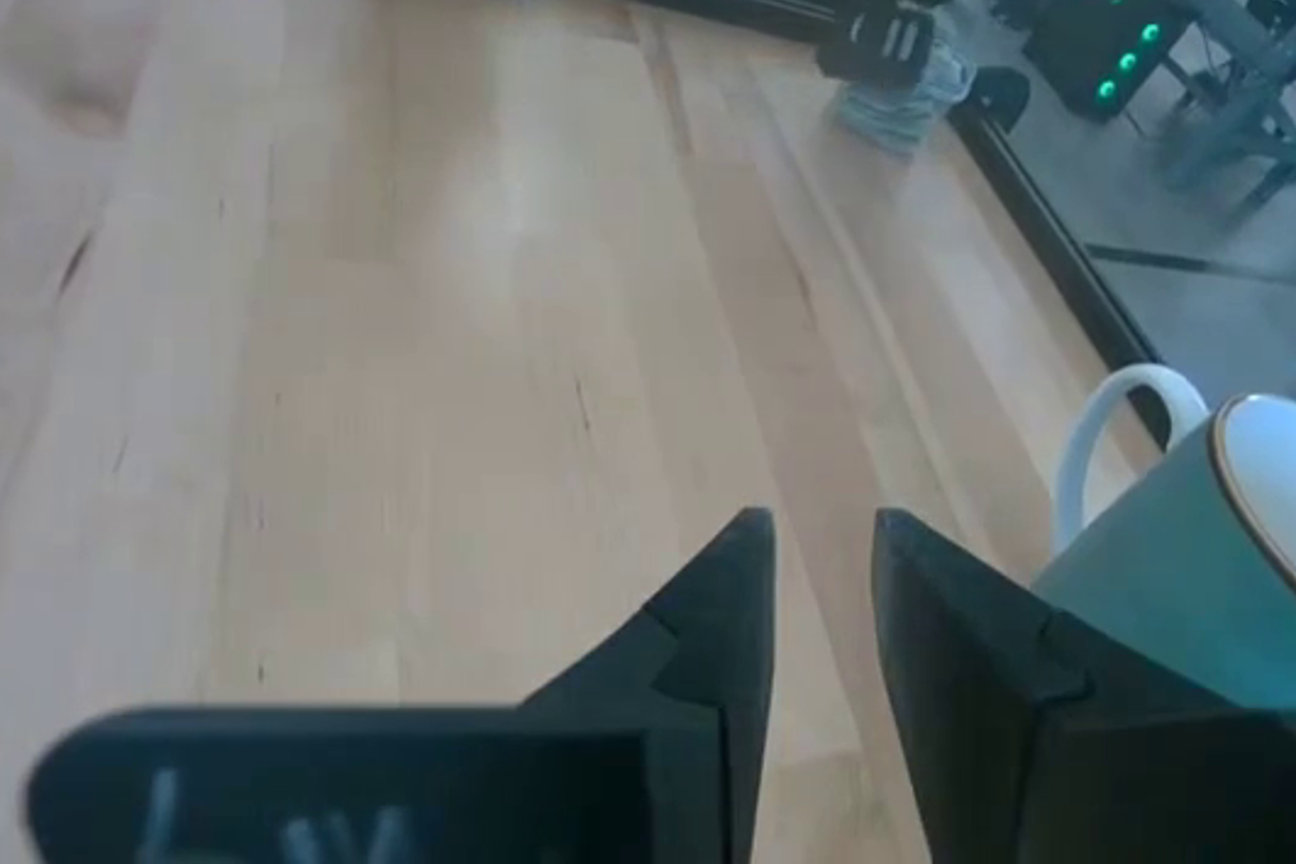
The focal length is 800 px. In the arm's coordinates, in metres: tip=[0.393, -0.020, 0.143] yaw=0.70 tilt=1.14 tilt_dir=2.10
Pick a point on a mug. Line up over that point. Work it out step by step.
Mug: pixel (1270, 567)
Spot straight below the gripper: (600, 854)
Gap right in the picture ≈ 0.155 m
Gap up in the picture ≈ 0.059 m
Picture right, in the arm's axes = (cos(yaw), sin(yaw)) = (cos(0.70), sin(0.70)) = (0.765, 0.644)
Picture up, in the arm's axes = (-sin(yaw), cos(yaw)) = (-0.644, 0.765)
Move = gap right × picture right + gap up × picture up = 0.155 × (0.765, 0.644) + 0.059 × (-0.644, 0.765) = (0.081, 0.145) m
Target = tip + move = (0.393, -0.020) + (0.081, 0.145) = (0.474, 0.125) m
Distance to move = √(0.081² + 0.145²) = 0.166 m
Lined up before moving (within 0.02 m)? 0.166 ≥ 0.02, so no
